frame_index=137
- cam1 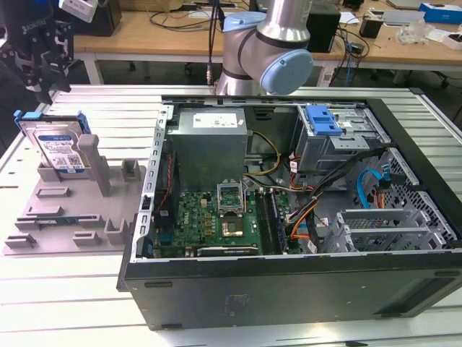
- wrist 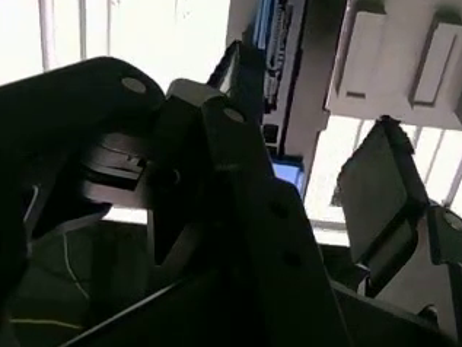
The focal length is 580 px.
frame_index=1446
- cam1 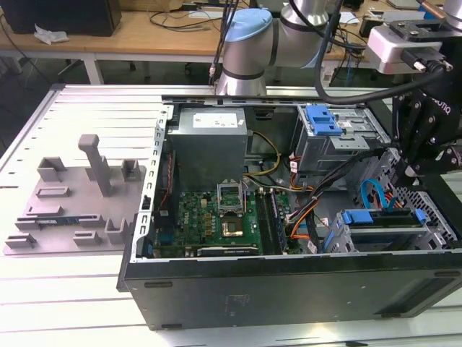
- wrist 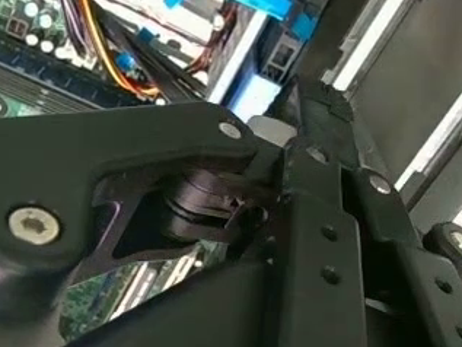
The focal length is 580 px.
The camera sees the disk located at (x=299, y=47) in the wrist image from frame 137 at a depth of 18.6cm.
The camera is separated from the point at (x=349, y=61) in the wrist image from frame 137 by 33.5cm.
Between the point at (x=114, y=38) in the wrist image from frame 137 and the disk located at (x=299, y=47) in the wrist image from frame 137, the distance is 19.7cm.
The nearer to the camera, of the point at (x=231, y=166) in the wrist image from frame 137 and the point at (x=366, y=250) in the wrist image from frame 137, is the point at (x=231, y=166) in the wrist image from frame 137.
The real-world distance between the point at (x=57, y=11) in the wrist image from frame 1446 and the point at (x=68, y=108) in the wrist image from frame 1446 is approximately 6.0cm.
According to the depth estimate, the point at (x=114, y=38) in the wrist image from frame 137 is 35.5cm from the camera.
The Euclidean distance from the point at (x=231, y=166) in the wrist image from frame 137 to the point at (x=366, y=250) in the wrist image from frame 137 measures 4.8cm.
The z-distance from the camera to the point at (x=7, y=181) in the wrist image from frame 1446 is 7.6cm.
